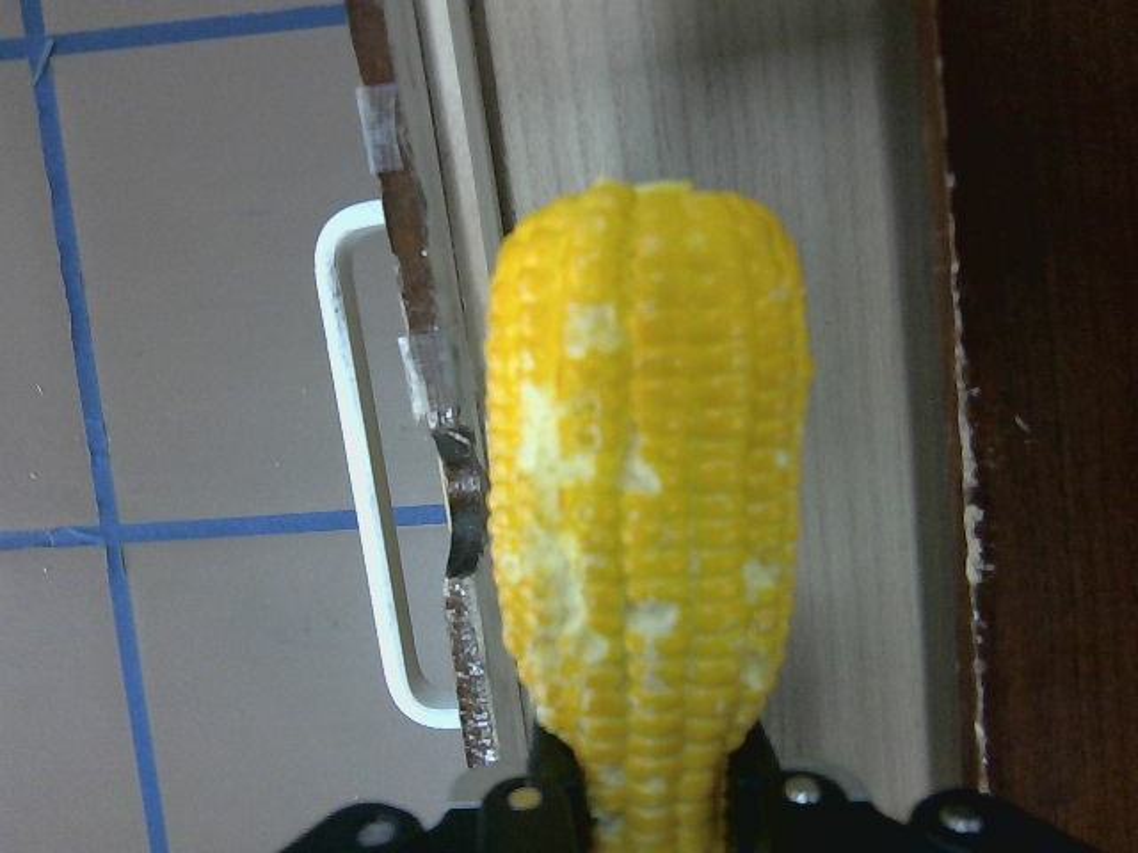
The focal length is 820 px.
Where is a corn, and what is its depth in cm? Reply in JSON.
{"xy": [649, 359], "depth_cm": 10.4}
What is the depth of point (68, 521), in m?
0.404
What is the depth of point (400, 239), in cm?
19.4
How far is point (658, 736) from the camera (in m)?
0.114
